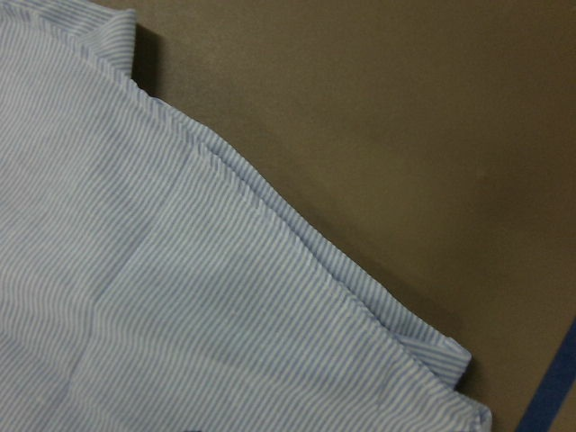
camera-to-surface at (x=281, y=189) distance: 188 millimeters
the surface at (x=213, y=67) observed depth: 199 millimeters
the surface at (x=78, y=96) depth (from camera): 193 millimeters
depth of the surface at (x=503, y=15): 173 millimeters
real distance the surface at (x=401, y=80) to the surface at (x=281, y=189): 70 millimeters
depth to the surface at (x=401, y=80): 180 millimeters
